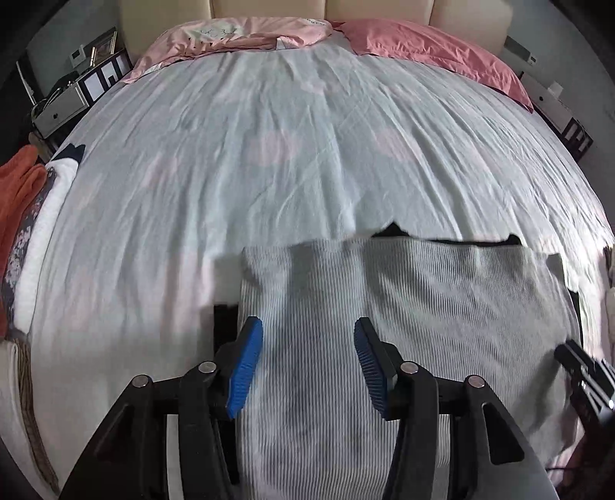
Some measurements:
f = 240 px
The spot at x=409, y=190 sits 21.9 centimetres from the camera.
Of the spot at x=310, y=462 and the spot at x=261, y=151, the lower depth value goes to the spot at x=310, y=462.
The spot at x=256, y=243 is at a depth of 19.0 centimetres.
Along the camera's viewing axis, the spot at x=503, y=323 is 15.5 centimetres out.
